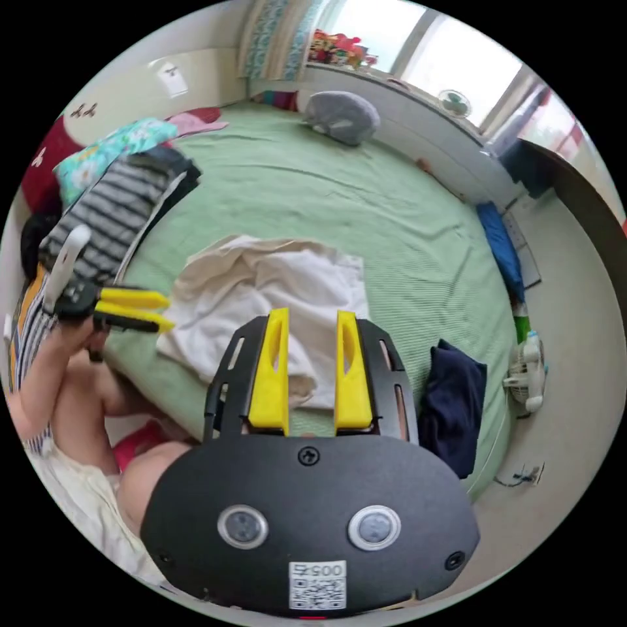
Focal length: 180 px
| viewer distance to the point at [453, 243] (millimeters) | 540 |
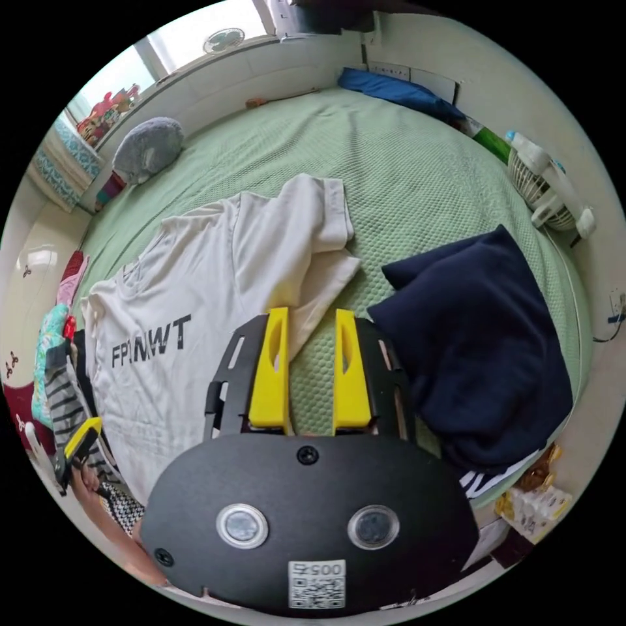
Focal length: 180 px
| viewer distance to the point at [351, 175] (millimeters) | 233 |
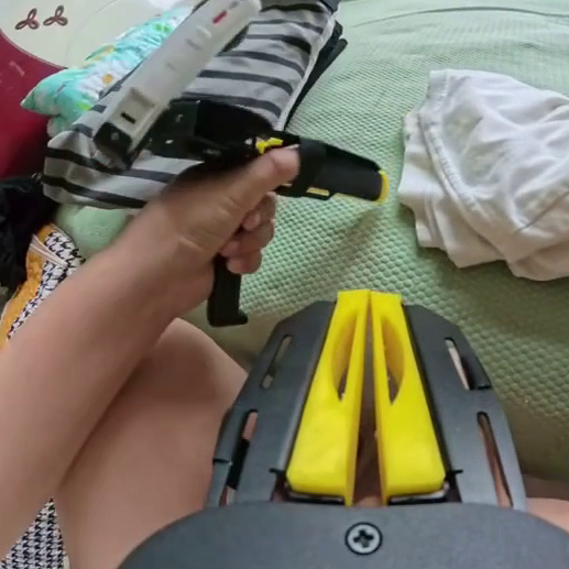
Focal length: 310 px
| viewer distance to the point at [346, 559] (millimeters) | 38 |
